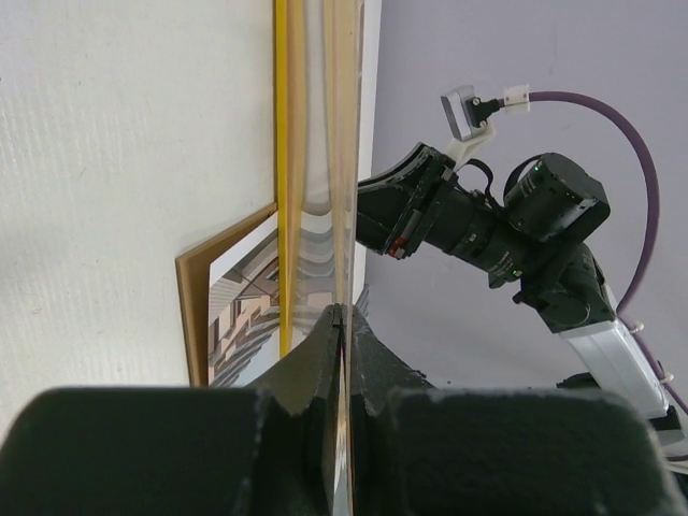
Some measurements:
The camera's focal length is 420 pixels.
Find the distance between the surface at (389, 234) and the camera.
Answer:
About 384 mm.
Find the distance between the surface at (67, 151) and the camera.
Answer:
About 166 mm.
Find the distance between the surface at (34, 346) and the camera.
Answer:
About 164 mm.
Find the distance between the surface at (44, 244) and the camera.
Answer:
About 162 mm.
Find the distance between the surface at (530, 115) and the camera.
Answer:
About 747 mm.
